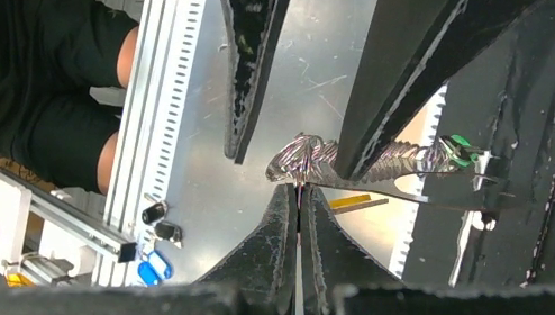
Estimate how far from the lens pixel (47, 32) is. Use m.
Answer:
0.943 metres
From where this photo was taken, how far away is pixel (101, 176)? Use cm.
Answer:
92.3 centimetres
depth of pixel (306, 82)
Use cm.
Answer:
55.9 centimetres
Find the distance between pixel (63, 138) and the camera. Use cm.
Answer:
96.3 centimetres
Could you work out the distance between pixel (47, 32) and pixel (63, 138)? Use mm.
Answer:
207 millimetres
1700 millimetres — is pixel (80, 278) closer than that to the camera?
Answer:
yes
